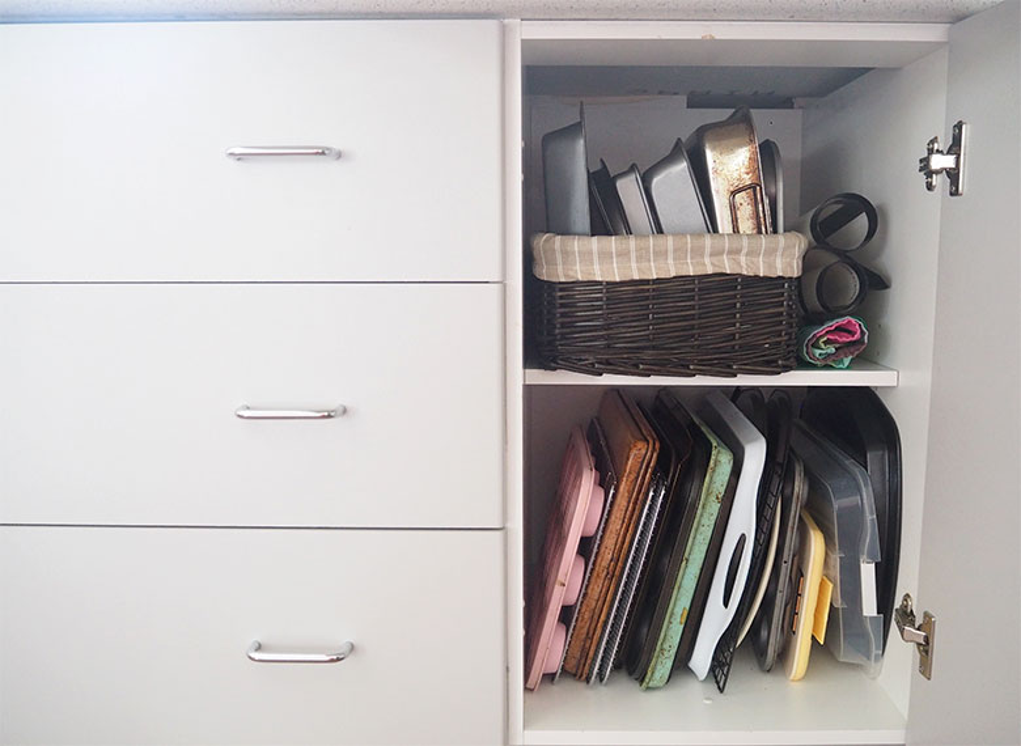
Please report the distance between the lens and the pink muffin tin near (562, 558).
103.2 centimetres.
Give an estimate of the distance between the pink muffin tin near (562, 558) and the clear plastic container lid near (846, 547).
Around 31.0 centimetres.
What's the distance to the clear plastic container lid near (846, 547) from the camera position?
Roughly 103.2 centimetres.
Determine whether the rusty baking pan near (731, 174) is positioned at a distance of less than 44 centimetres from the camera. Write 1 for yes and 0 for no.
0
